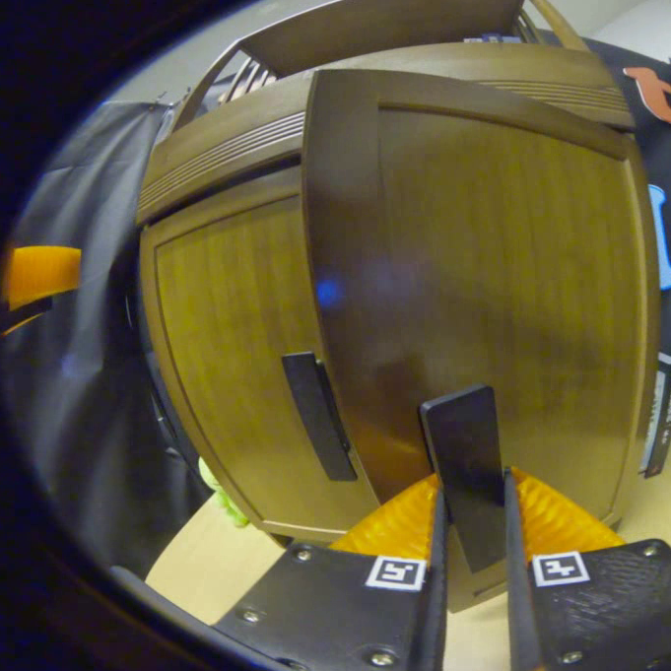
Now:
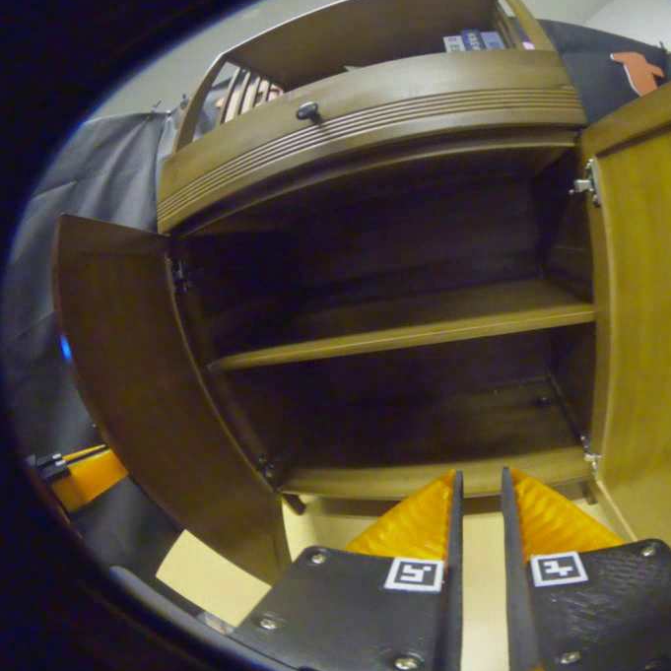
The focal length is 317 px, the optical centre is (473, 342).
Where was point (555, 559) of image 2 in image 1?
on the gripper
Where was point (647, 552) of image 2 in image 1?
on the gripper
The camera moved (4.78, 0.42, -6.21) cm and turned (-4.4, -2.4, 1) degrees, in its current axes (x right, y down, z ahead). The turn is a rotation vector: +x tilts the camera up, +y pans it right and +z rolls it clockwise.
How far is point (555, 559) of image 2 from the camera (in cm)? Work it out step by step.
In image 1: it moves with the camera, so can't triangulate
Estimated depth: about 6.4 cm
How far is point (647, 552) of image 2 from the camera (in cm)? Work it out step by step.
In image 1: it moves with the camera, so can't triangulate
Estimated depth: about 5.9 cm
